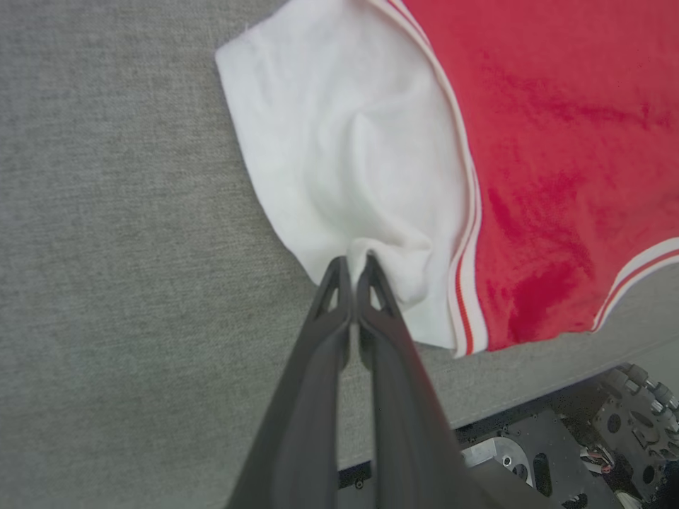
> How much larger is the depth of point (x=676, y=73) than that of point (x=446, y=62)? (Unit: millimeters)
43 mm
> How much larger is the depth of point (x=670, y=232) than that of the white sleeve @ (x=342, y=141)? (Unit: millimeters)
68 mm
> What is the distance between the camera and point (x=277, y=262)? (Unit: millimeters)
132 mm
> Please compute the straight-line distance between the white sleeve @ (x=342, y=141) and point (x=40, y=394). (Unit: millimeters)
136 mm
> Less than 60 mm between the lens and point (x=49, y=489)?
no
